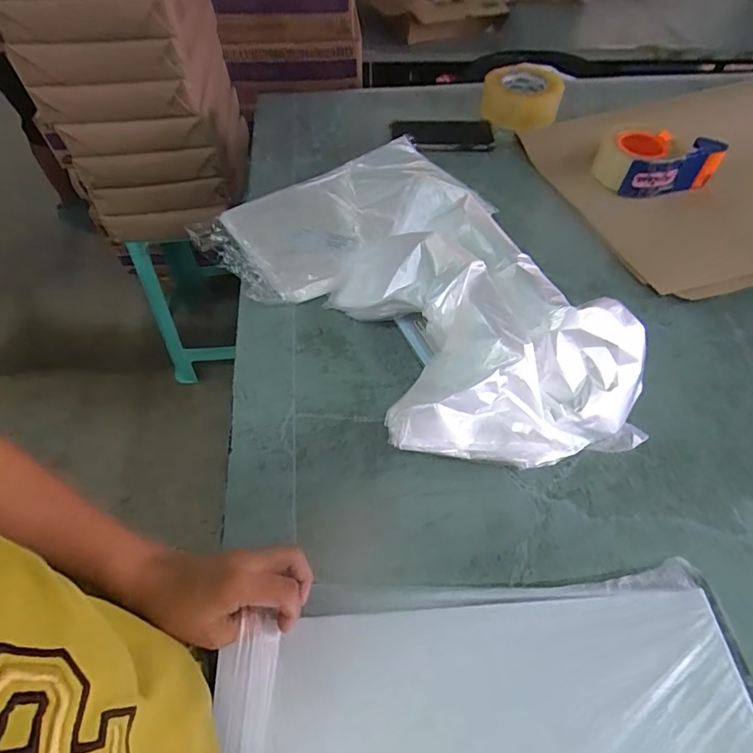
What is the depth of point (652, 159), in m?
0.686
